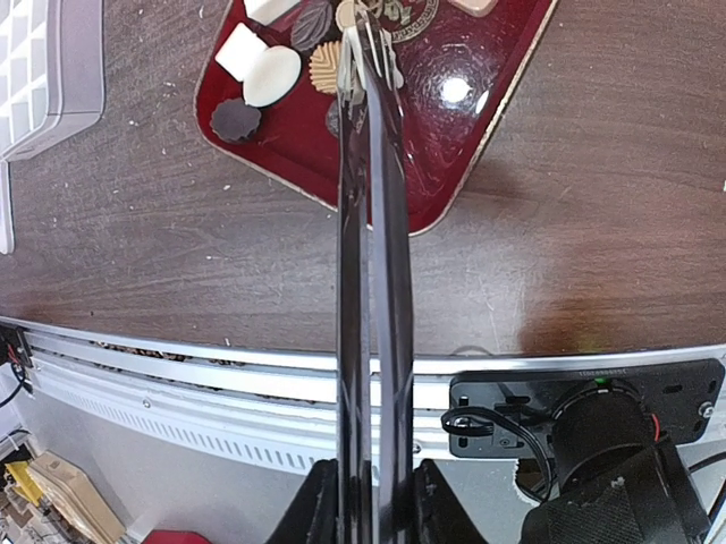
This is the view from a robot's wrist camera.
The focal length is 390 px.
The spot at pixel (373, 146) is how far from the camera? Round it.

The depth is 0.11 m.

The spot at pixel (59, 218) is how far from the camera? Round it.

The depth is 0.30 m.

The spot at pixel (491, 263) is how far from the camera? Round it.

The depth is 0.21 m.

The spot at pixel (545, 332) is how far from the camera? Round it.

The depth is 0.22 m.

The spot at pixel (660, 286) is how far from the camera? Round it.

The depth is 0.19 m.

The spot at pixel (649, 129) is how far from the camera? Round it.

The depth is 0.16 m.

